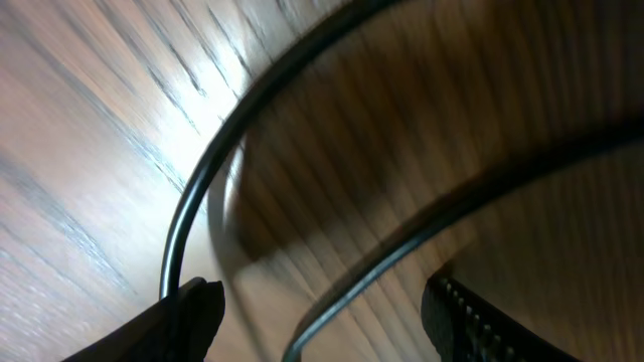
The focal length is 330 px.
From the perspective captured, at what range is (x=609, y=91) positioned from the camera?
0.061 metres

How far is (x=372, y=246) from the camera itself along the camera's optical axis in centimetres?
8.9

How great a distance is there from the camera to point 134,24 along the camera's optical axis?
6.5 cm

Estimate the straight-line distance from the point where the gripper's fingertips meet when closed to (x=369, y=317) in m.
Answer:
0.022

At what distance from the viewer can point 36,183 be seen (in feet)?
0.303

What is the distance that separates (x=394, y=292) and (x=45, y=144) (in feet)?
0.342

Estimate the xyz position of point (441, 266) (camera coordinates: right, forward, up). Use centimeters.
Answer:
(3.2, 9.0, -2.4)

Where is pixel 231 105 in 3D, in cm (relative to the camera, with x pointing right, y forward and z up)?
(-2.0, 7.2, 1.7)

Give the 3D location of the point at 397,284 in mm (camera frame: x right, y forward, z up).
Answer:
(22, 96, -30)

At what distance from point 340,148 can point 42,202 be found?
0.301 feet

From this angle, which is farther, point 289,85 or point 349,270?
point 349,270

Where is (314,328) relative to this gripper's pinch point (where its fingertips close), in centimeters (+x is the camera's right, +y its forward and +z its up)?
(-0.3, 1.7, -1.7)

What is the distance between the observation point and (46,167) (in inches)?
3.49

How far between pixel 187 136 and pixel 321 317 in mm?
71

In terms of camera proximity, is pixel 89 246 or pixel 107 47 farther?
pixel 89 246

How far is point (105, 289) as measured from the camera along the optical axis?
118mm

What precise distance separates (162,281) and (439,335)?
86mm

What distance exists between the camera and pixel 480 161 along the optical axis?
0.235 ft

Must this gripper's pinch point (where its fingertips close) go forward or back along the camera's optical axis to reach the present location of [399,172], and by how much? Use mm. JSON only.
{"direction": "back", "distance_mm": 19}

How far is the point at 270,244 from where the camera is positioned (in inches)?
3.70

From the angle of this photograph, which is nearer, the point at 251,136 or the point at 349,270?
the point at 251,136

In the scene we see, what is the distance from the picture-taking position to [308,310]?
109 mm

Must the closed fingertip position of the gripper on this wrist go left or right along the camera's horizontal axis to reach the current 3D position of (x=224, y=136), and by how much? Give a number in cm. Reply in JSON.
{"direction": "left", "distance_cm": 2.2}

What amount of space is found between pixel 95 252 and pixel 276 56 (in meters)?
0.092
